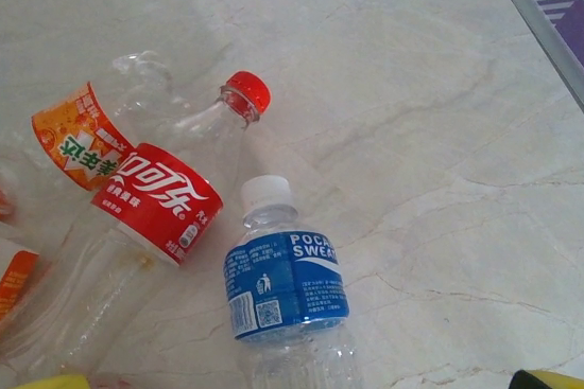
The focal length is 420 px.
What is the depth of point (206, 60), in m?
0.325
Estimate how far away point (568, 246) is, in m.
0.279
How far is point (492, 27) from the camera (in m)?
0.339
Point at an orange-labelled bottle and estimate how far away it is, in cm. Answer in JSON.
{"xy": [75, 141], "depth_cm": 24.2}
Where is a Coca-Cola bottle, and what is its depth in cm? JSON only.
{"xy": [171, 199], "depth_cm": 22.4}
